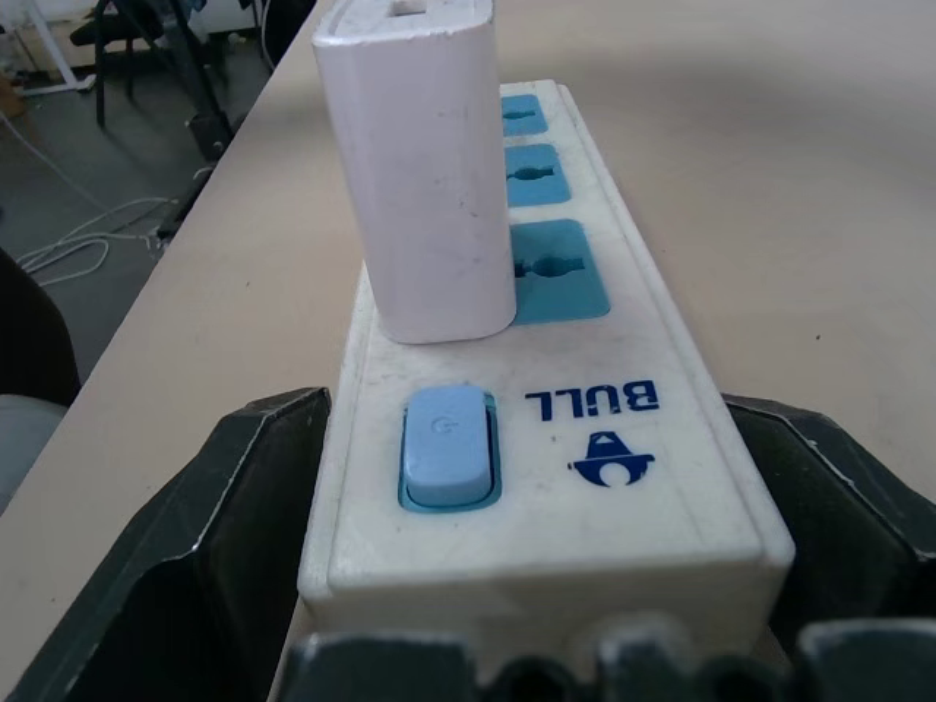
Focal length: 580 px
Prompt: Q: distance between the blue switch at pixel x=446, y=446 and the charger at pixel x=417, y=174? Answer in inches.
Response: The distance is about 1.4in.

